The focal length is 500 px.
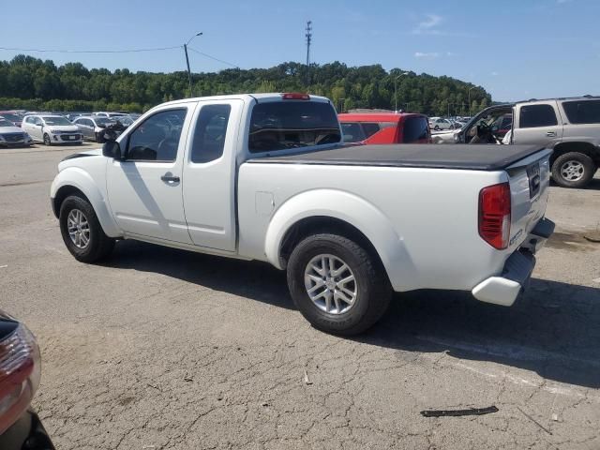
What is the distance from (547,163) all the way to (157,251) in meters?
4.63

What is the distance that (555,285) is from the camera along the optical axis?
507cm

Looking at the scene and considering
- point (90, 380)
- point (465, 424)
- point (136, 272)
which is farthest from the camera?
point (136, 272)

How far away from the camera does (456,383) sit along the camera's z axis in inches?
130

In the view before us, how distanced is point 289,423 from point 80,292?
3.01 m

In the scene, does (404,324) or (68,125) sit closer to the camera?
(404,324)

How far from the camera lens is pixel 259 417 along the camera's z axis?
2971 mm

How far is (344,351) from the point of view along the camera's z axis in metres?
3.76

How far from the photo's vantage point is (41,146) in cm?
2777

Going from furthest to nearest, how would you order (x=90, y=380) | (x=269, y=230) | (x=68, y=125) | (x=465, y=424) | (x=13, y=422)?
1. (x=68, y=125)
2. (x=269, y=230)
3. (x=90, y=380)
4. (x=465, y=424)
5. (x=13, y=422)

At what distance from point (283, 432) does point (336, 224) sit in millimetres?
1649

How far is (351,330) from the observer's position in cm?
389

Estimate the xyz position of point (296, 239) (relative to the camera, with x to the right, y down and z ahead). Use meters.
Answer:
(-0.03, 0.12, 4.22)

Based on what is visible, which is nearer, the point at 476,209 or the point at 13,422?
the point at 13,422

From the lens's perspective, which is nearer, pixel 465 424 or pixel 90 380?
pixel 465 424

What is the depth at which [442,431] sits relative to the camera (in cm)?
281

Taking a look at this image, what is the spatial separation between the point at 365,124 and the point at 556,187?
5147 mm

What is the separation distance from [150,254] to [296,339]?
3119 millimetres

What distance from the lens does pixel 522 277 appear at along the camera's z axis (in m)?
3.45

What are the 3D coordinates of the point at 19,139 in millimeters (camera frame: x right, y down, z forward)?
(-14649, -4475, 26281)

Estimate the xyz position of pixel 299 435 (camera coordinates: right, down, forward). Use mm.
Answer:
(-3, 1171, 2803)

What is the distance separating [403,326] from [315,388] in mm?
1214

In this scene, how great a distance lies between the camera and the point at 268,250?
4234 mm
